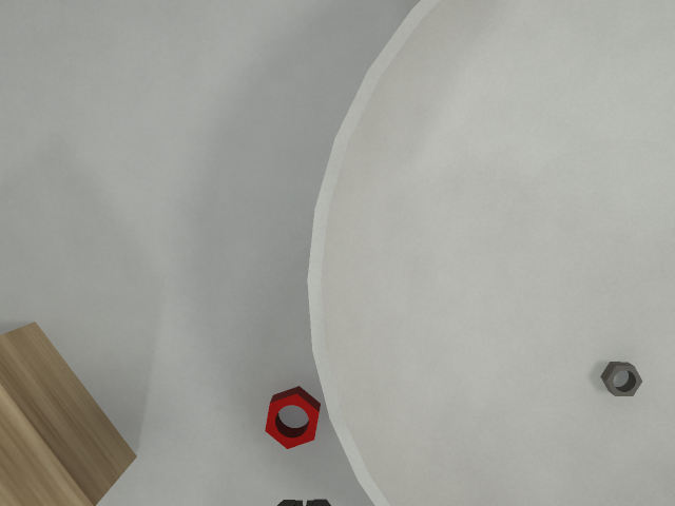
Would you say the nut at 285,431 sits under 100mm away from the camera? Nope.
Would you say the bowl at 504,257 sits under 90mm away from the camera? Nope.
Would you say the block at 52,429 sits under 100mm away from the camera? Nope.
Would you say point 269,439 sits under 300mm away from the camera? Yep.
Would you say point 118,177 sits under 490mm away from the camera? Yep.
Would you say point 114,430 sits under 300mm away from the camera? Yep.
Need depth of point 110,313 from the camera. (Unit: millimetres) No need to be exact. Leave out the unit. 203
